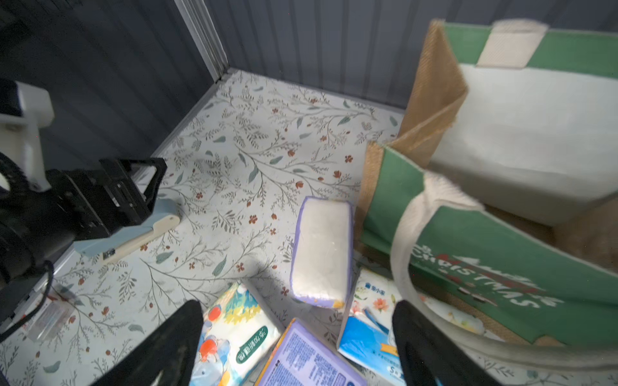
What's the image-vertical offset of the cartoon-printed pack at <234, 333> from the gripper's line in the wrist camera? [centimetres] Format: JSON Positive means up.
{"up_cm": -17.7}

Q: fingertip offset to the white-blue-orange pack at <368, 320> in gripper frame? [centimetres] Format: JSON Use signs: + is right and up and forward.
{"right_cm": 7.6, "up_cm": -14.3, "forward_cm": 9.4}

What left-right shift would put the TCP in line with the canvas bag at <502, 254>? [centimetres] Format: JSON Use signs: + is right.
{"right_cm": 13.4}

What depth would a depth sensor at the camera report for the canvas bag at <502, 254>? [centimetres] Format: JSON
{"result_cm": 14.4}

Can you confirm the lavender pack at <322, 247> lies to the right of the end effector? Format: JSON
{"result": true}

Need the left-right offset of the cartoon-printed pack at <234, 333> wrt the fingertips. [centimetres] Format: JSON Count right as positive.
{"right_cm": -8.1}

